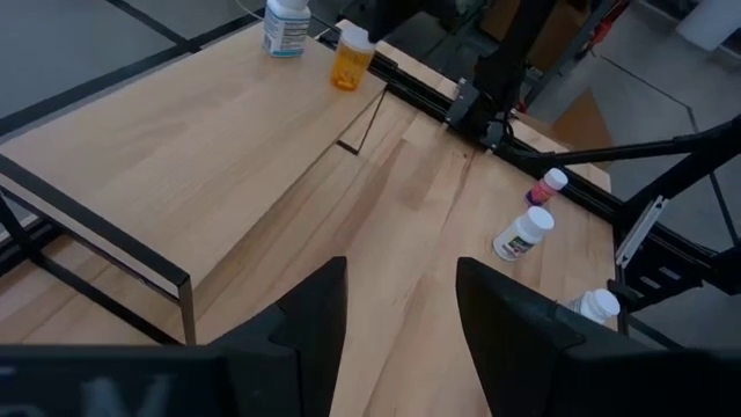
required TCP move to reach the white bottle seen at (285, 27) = Left: 120 mm; up: 112 mm; forward: 413 mm
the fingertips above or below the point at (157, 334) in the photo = Above
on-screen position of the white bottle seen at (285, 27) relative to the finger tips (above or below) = Above
